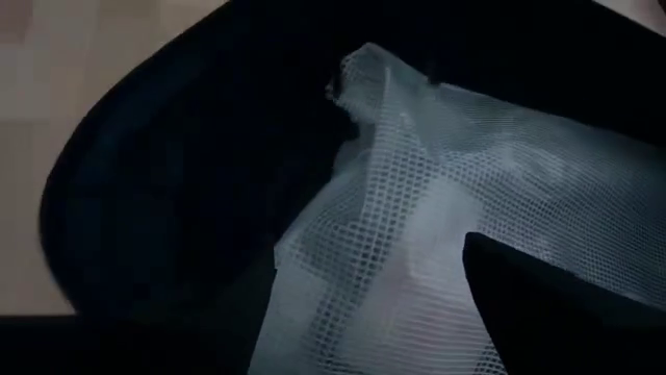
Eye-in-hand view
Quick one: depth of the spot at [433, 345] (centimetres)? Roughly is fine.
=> Around 16 centimetres.
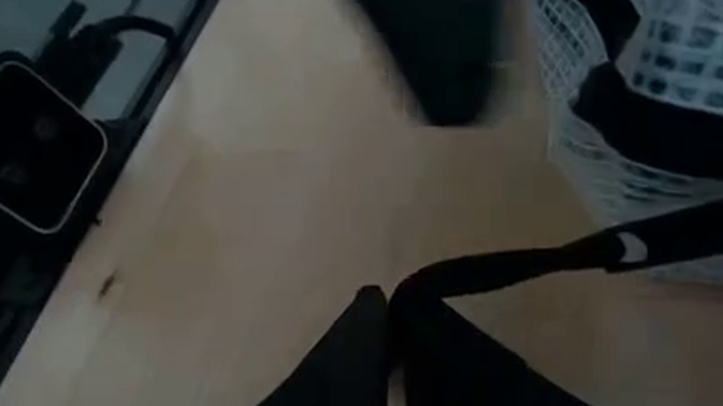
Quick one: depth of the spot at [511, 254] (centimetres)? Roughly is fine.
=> Around 12 centimetres.
